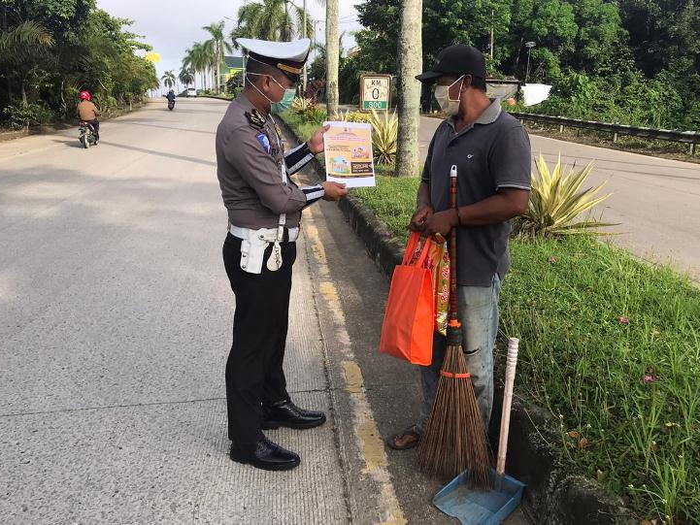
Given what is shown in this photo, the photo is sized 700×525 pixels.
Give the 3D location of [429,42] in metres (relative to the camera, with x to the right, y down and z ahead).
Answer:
(5.21, -14.41, 38.16)

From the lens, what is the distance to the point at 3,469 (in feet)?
9.40

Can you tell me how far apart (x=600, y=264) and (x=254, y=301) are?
324 centimetres

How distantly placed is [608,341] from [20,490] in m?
3.02

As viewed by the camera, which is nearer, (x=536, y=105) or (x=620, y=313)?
(x=620, y=313)

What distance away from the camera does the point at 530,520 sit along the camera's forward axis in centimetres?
248

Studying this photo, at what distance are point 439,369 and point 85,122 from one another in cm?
1583

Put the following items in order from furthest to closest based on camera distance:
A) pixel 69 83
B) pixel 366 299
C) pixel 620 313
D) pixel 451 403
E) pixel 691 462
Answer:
pixel 69 83
pixel 366 299
pixel 620 313
pixel 451 403
pixel 691 462

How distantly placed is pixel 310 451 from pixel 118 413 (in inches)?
45.7

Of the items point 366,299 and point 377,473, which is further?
point 366,299

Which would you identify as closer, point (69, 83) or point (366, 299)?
point (366, 299)

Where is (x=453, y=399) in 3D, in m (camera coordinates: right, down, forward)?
(0.46, 0.60, 2.57)

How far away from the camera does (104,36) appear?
76.1 ft

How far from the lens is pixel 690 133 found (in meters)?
16.4

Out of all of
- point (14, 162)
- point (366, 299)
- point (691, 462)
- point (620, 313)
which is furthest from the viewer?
point (14, 162)

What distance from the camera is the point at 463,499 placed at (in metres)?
2.62

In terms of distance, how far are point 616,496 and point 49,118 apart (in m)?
24.8

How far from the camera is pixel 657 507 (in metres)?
2.00

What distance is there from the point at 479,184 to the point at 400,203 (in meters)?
4.78

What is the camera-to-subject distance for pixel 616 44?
116 ft

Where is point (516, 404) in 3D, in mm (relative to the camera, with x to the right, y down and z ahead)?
(782, 667, 2736)

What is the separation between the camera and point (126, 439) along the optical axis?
10.3ft

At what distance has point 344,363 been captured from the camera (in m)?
4.05
